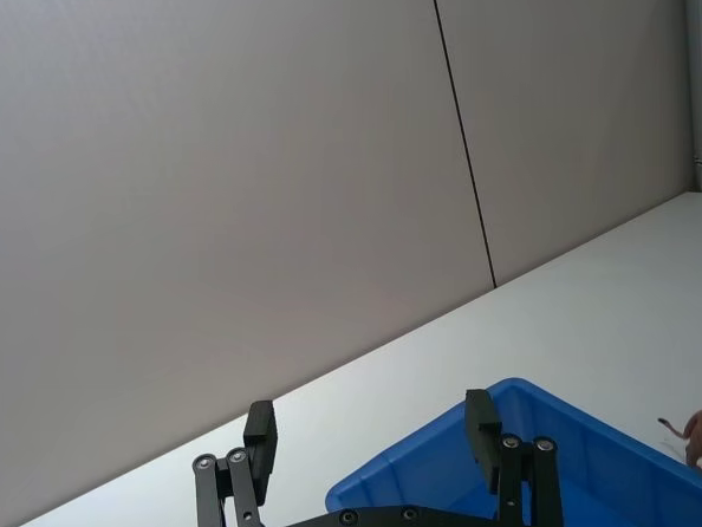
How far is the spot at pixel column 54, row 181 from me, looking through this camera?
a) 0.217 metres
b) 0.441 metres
b) 0.441 metres
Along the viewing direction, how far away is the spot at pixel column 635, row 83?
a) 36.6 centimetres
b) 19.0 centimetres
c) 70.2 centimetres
c) 70.2 centimetres
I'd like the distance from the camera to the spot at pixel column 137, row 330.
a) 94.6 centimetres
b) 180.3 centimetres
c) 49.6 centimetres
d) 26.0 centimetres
c) 49.6 centimetres
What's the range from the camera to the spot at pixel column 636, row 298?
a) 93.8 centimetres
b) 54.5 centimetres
b) 54.5 centimetres
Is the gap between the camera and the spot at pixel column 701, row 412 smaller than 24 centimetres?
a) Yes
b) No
b) No
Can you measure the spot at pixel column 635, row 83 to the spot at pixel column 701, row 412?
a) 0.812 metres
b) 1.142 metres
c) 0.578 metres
c) 0.578 metres
